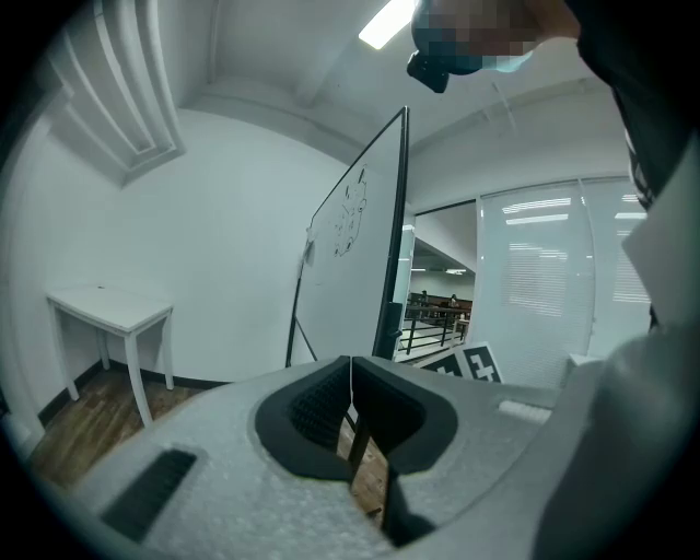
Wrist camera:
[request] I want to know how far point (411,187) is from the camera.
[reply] 235.8 cm
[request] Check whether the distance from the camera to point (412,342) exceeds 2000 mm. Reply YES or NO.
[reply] YES
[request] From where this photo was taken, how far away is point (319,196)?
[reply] 153.5 cm
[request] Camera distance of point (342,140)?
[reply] 176.7 cm
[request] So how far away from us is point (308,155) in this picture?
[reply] 145.4 cm
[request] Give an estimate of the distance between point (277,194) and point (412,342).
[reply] 331.9 cm
